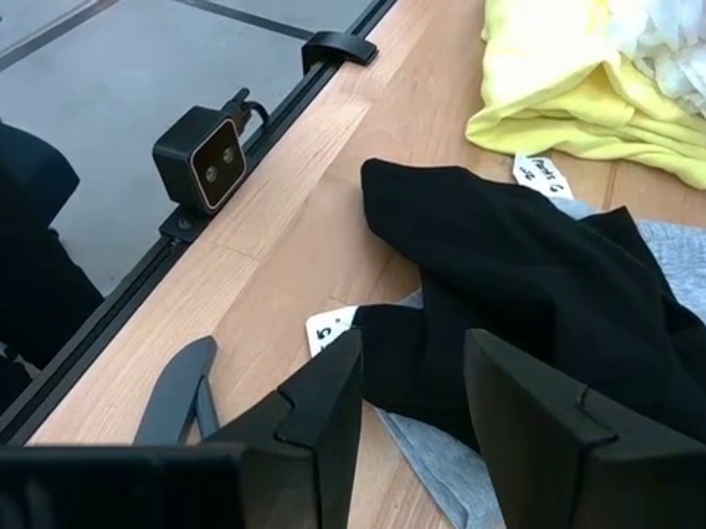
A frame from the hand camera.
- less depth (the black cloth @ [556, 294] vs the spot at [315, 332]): the black cloth @ [556, 294]
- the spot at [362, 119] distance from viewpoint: 366 mm
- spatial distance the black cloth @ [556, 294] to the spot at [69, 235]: 1410 mm
